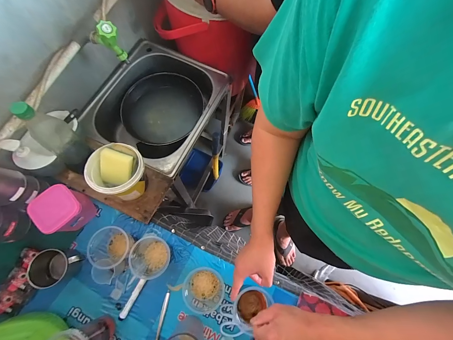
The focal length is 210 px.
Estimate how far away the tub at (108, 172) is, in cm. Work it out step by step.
Edge pixels: (83, 171), (144, 171)
True size ≈ 16.5 cm
Size in pixels = 144 - 83 = 61 px
Depth = focal length × true size / size in pixels = 210 × 16.5 / 61 = 56.8 cm
